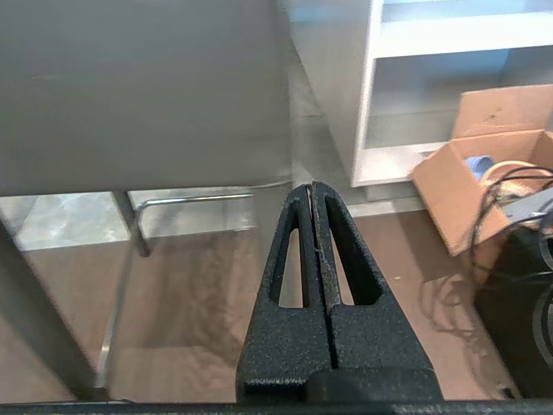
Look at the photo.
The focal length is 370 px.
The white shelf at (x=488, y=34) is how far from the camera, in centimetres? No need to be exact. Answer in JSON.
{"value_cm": 80}
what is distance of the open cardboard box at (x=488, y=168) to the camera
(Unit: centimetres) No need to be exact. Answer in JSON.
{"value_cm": 92}
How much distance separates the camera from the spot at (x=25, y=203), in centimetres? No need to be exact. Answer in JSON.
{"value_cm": 116}
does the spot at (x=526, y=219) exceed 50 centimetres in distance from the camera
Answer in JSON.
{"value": true}
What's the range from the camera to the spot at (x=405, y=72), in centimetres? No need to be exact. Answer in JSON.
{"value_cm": 118}
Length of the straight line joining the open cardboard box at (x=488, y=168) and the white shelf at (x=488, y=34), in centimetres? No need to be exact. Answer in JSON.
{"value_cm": 31}
